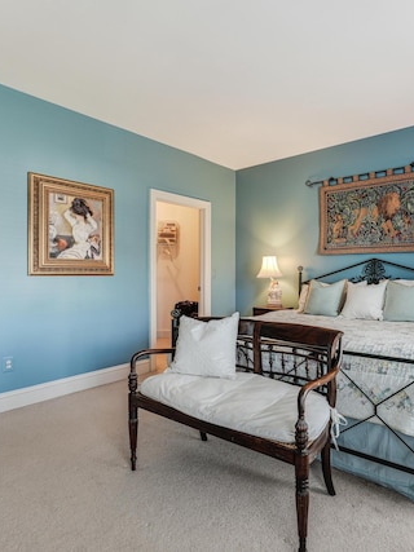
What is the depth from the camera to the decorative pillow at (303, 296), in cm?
394.0
